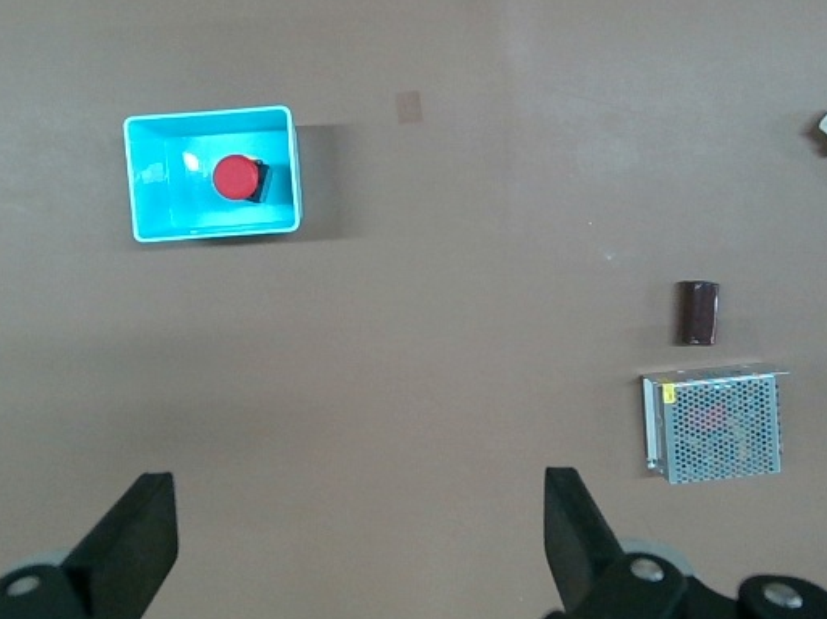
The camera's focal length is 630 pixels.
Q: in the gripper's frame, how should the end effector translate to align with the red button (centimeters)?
13.3 cm left, 9.1 cm up.
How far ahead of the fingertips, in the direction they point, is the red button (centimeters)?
37.2 cm.
